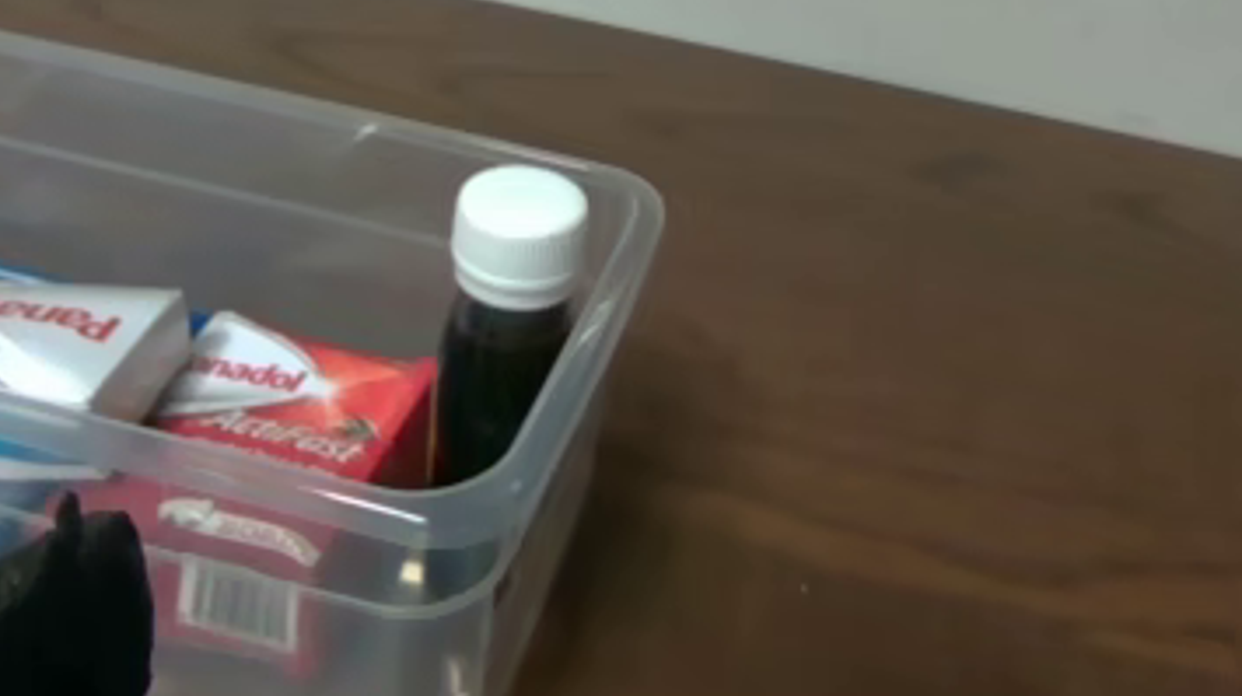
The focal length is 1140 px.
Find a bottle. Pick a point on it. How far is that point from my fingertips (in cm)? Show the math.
Where the fingertips would meet: pixel (704, 615), depth ≈ 9.5 cm
Bottle: pixel (519, 215), depth ≈ 25.0 cm
Ahead = object depth - fingertip depth = 25.0 - 9.5 = 15.5 cm
Right of the fingertips ≈ -4.1 cm
Down from the fingertips ≈ -3.1 cm
Distance = sqrt(ahead^2 + right^2 + down^2) = sqrt(15.5^2 + (-4.1)^2 + (-3.1)^2) = 16.3 cm
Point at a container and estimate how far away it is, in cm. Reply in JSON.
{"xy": [82, 166], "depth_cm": 34.1}
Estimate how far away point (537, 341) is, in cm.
25.7
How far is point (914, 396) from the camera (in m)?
0.40
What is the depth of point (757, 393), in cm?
38.6
